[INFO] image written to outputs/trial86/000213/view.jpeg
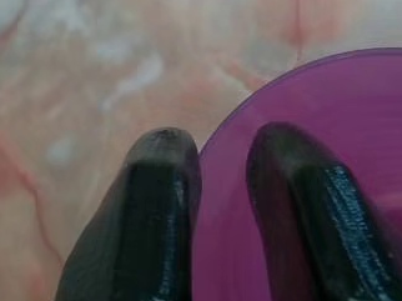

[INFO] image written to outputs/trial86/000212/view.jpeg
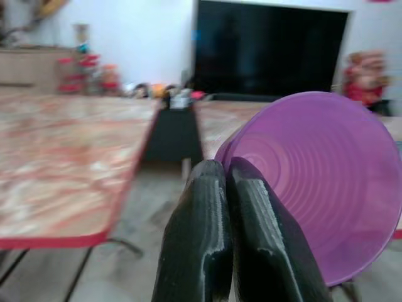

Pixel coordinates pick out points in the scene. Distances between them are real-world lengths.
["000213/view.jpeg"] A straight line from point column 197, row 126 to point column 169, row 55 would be 33 mm long.
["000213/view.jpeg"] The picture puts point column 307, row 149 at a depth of 83 mm.
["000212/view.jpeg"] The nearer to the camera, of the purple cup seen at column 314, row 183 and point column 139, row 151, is the purple cup seen at column 314, row 183.
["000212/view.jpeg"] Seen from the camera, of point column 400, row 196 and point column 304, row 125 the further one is point column 304, row 125.
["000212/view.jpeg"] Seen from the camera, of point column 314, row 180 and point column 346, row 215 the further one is point column 314, row 180.
